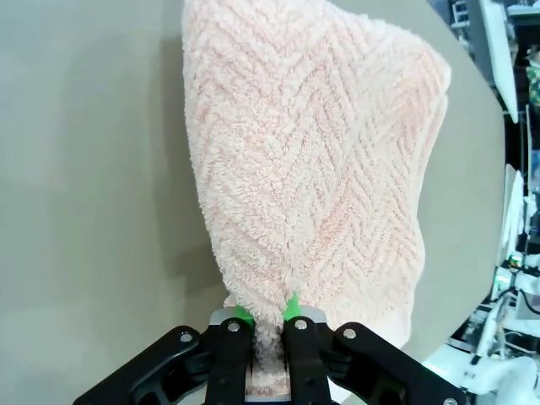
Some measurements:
Input: Compare the spot at pixel (494, 291) with the spot at pixel (121, 278): which one is closer to the camera?
[1] the spot at pixel (121, 278)
[2] the spot at pixel (494, 291)
Output: 1
